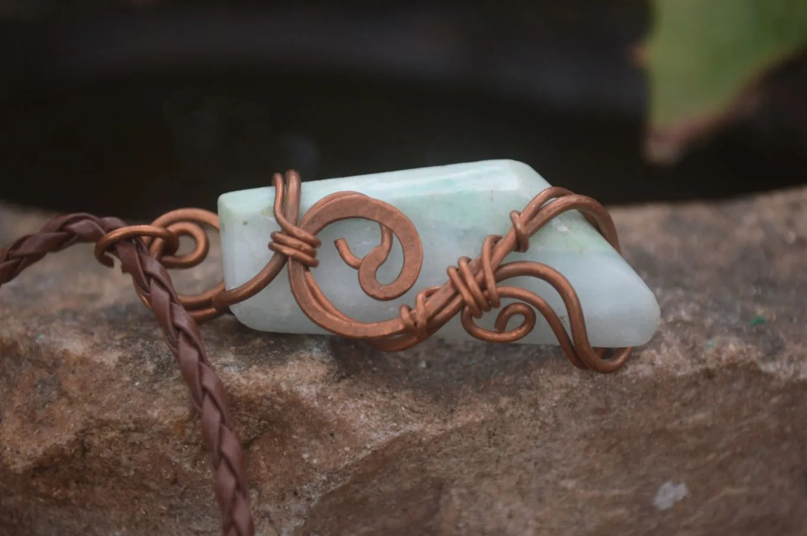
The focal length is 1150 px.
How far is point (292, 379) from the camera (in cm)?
11.9
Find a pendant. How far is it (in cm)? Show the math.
Location: (434, 260)
Opposite edges: (221, 241), (644, 283)
Apparent size = sqrt((644 - 221)**2 + (283 - 241)**2) = 425 px
Real size ~ 4.3 cm
Depth = focal length * real size / apparent size = 1150 * 4.3 / 425 = 11.6 cm
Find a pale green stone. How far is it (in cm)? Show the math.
Location: (444, 241)
Opposite edges: (222, 235), (638, 277)
Apparent size = sqrt((638 - 222)**2 + (277 - 235)**2) = 418 px
Real size ~ 4.3 cm
Depth = focal length * real size / apparent size = 1150 * 4.3 / 418 = 11.8 cm
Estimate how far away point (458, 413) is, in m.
0.12
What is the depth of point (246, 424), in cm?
12.0
